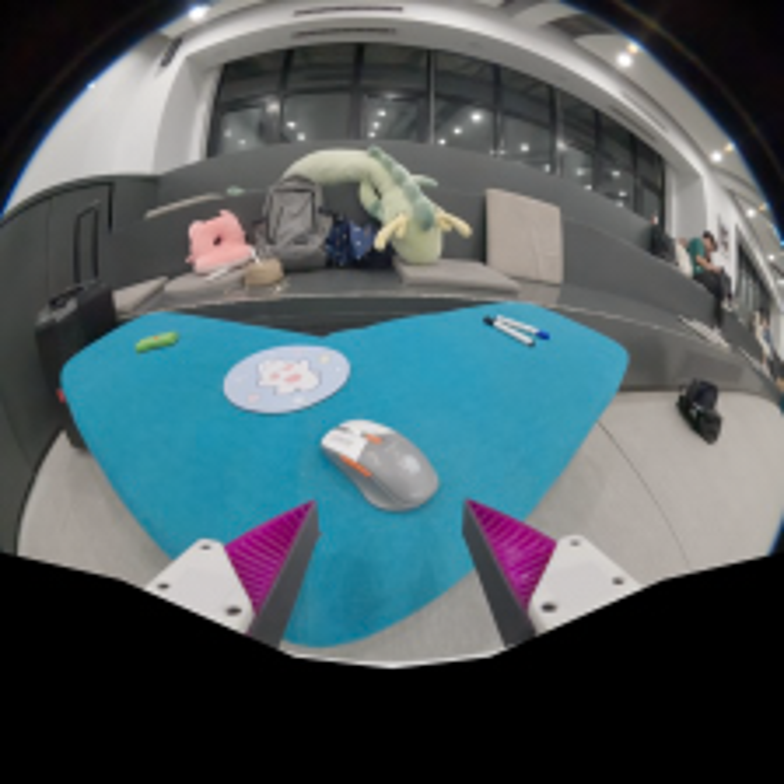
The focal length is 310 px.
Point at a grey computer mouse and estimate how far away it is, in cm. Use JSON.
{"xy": [386, 470], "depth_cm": 26.2}
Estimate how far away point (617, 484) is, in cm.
79.9
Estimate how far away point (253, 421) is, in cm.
35.9
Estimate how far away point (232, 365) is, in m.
0.482
